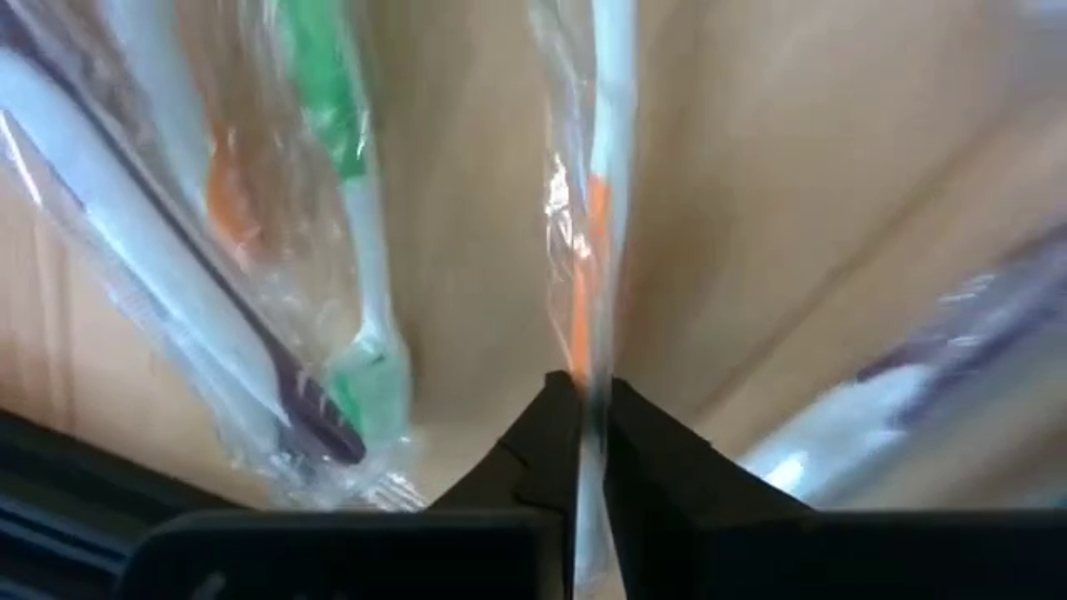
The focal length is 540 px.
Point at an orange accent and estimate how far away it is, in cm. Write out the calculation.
Position in the image: (230, 215)
Endpoints: (212, 157), (249, 266)
Span in the image = sqrt((249 - 212)**2 + (266 - 157)**2) = 115 px
Actual span ~ 2.1 cm
Depth = focal length * actual span / span in the image = 540 * 2.1 / 115 = 9.9 cm
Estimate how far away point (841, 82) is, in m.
0.078
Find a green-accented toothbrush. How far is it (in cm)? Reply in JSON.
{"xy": [369, 377], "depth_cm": 11.3}
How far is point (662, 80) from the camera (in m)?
0.081
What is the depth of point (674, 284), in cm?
9.9
